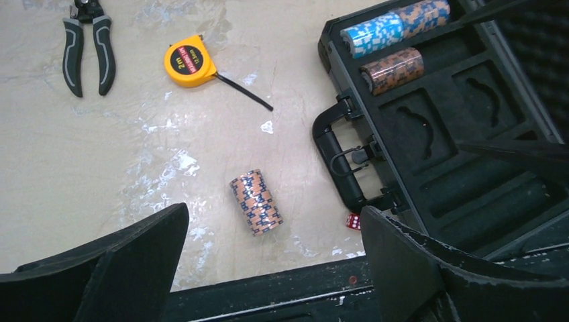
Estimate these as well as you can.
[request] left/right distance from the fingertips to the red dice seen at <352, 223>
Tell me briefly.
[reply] I'd say 3.3 inches right.
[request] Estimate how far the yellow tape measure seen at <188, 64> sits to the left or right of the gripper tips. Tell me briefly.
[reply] It's 4.6 inches left.
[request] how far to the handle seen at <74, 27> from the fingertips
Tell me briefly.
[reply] The gap is 15.3 inches.
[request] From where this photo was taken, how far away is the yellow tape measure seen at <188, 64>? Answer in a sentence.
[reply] The yellow tape measure seen at <188, 64> sits about 14.1 inches away.
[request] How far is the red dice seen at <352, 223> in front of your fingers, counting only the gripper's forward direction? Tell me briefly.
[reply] The red dice seen at <352, 223>: 3.9 inches.
